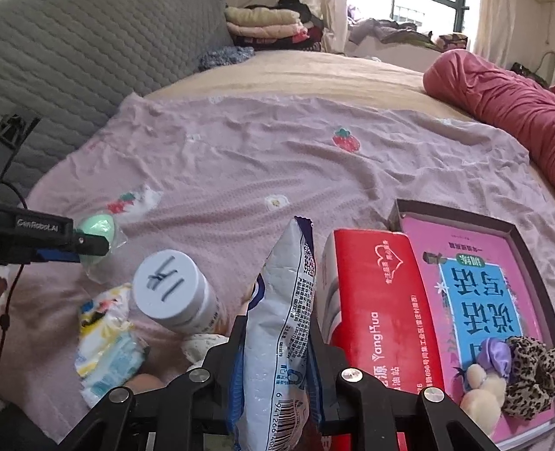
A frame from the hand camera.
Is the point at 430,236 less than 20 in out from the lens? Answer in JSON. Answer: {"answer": true}
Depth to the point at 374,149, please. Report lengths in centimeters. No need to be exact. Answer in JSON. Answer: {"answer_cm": 48}
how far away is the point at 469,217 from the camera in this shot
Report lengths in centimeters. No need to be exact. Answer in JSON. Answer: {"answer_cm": 31}
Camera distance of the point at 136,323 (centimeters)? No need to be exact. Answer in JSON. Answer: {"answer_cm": 23}
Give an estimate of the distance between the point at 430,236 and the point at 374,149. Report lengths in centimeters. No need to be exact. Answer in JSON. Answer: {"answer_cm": 23}
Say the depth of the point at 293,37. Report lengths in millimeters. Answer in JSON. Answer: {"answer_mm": 1529}
